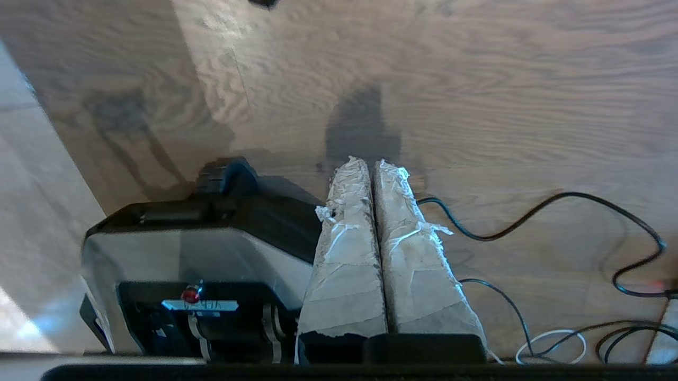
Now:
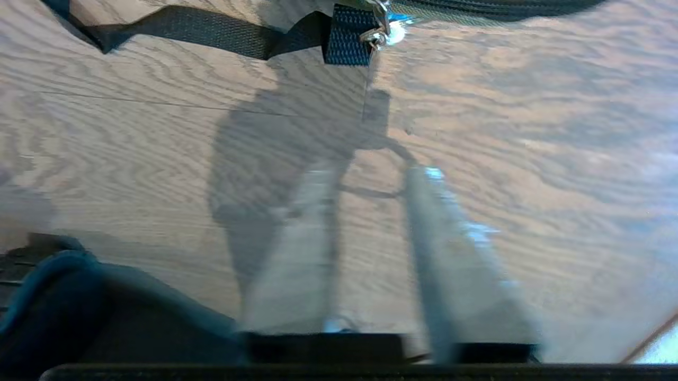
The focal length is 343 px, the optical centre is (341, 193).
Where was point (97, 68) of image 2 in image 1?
[262, 23]
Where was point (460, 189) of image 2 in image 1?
[495, 50]
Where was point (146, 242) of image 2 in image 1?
[288, 150]
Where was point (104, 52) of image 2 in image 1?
[266, 11]
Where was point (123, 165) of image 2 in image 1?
[275, 88]
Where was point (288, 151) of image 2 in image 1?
[374, 51]
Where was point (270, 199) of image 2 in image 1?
[365, 92]
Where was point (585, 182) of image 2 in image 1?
[589, 19]
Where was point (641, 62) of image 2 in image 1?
out of view
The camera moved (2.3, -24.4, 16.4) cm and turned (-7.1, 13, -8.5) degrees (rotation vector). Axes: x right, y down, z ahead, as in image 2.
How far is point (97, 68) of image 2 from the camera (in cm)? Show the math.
In image 1: (262, 23)
Lens distortion: small
Without the rotation = (262, 23) rotated by (7.1, -13, 8.5) degrees = (199, -68)
Shift in y = -68 - 68 = -136 px
Pixels from centre = -68 - 193 = -261 px
Depth = (focal length × move down - pixels from centre × move ahead) / shift = (343 × (-24.4) - (-261) × 16.4) / (-136) = (-8369.2 - (-4280.4)) / (-136) = -4088.8 / (-136) = 30.1 cm
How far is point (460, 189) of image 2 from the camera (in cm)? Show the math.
In image 1: (495, 50)
Lens distortion: small
Without the rotation = (495, 50) rotated by (7.1, -13, 8.5) degrees = (436, 30)
Shift in y = 30 - 189 = -159 px
Pixels from centre = 30 - 193 = -163 px
Depth = (focal length × move down - pixels from centre × move ahead) / shift = (343 × (-24.4) - (-163) × 16.4) / (-159) = (-8369.2 - (-2673.2)) / (-159) = -5696 / (-159) = 35.8 cm
